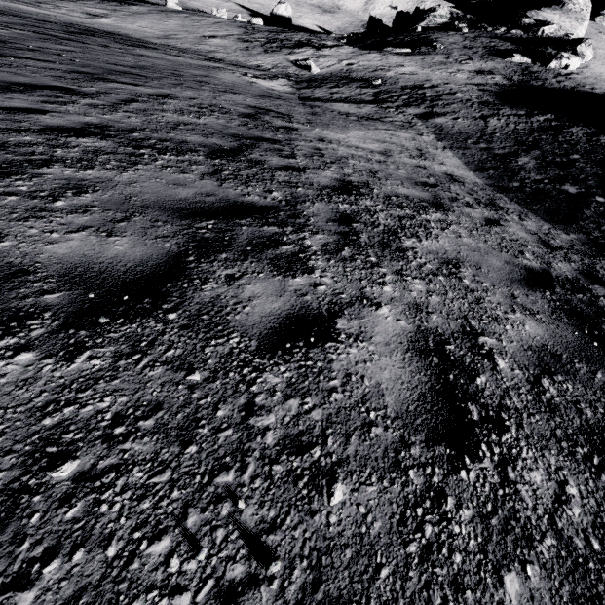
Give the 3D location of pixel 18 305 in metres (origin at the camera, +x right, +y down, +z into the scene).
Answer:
(-1.63, 0.02, 1.77)

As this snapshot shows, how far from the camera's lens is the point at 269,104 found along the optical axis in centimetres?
1087

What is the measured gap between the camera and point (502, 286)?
3668 millimetres

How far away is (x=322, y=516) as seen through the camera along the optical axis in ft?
4.14

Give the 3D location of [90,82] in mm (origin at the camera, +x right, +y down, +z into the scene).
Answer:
(-4874, -5046, 7126)

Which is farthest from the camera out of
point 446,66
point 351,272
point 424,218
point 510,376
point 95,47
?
point 446,66

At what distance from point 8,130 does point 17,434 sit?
4.57 m

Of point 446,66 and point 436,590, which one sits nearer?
point 436,590

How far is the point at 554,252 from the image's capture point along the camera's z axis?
18.5ft

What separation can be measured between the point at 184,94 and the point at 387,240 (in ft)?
26.3

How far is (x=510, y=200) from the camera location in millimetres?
9098

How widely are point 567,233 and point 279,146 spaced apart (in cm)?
702

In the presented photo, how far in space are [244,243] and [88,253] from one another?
1.24m

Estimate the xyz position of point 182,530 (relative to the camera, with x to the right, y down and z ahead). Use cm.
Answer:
(-44, 83, 113)

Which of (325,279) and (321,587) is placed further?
(325,279)

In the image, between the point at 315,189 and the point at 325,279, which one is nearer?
the point at 325,279

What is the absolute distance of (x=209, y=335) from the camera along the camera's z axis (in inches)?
75.4

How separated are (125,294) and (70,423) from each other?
92 centimetres

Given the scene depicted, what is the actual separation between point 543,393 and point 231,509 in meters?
2.27

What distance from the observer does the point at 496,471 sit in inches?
64.0

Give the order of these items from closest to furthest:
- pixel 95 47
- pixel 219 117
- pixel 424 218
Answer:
pixel 424 218, pixel 219 117, pixel 95 47

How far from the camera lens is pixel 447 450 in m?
1.64

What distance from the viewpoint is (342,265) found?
3019 mm
